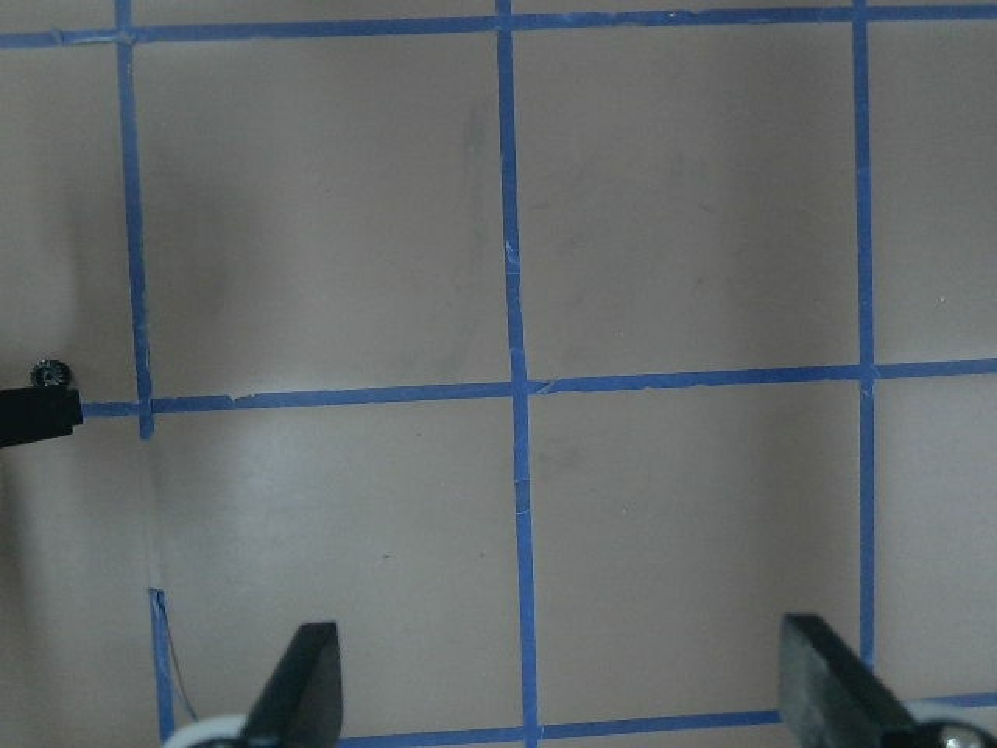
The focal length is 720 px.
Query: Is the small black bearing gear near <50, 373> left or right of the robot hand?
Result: My answer: left.
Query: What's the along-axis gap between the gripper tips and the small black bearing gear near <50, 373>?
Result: That'd be 31.3 centimeters.
